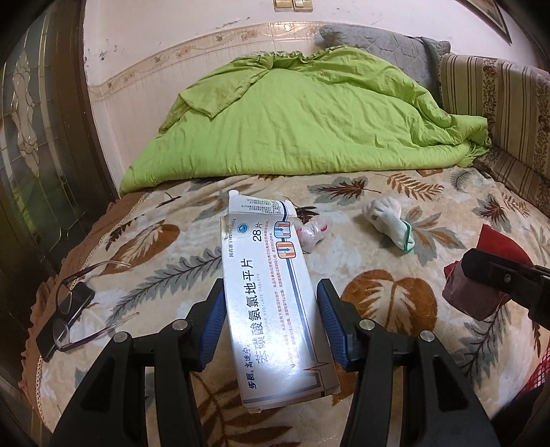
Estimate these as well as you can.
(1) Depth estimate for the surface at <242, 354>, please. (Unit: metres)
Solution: About 0.088 m.
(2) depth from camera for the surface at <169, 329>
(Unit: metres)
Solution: About 0.072 m.
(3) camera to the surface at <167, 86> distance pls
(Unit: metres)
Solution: About 0.703 m.
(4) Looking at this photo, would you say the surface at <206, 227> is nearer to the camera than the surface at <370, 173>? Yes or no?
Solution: Yes.
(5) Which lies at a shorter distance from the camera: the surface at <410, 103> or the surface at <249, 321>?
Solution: The surface at <249, 321>.
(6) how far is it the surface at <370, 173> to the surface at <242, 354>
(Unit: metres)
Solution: About 0.515 m.
